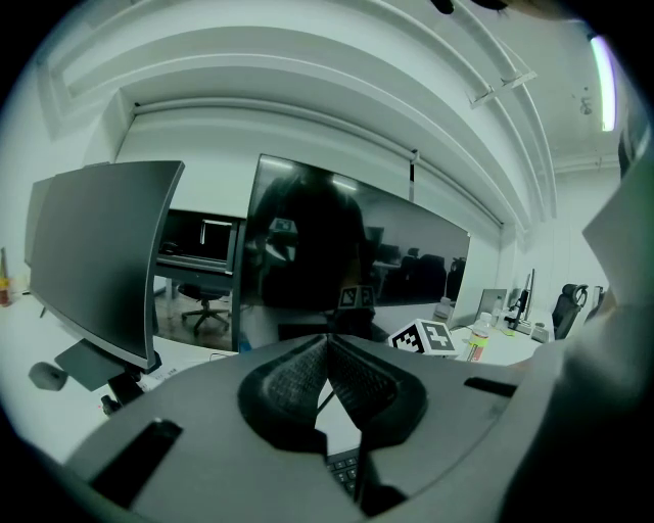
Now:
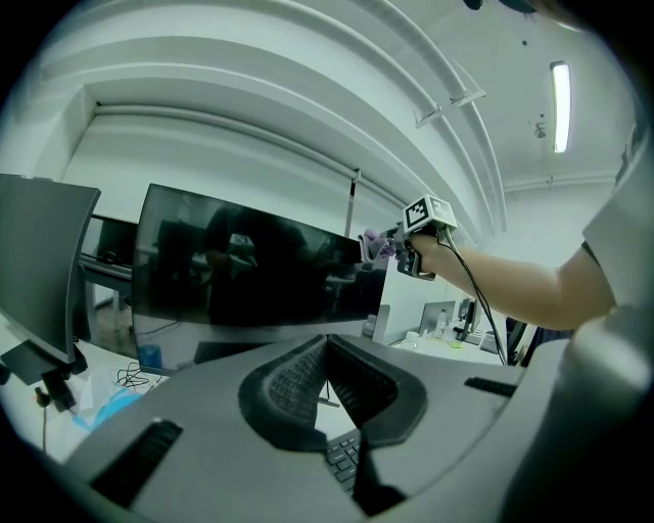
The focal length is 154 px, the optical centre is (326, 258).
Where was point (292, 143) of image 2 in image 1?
[352, 126]
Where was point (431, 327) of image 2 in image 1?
[487, 314]
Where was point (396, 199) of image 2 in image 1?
[454, 182]
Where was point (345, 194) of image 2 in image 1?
[405, 176]
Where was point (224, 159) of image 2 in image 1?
[286, 145]
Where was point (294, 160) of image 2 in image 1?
[355, 144]
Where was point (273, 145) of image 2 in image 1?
[332, 129]
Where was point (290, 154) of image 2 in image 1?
[350, 137]
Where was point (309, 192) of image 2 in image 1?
[372, 175]
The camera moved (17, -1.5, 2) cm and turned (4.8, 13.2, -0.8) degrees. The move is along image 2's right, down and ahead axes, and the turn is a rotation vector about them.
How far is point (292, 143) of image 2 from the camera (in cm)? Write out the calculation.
Same point in image 1: (352, 126)
Lens distortion: too large to triangulate
Depth: about 72.4 cm
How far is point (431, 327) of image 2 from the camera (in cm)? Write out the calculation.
Same point in image 1: (487, 314)
Lens distortion: too large to triangulate
Depth: about 101.7 cm
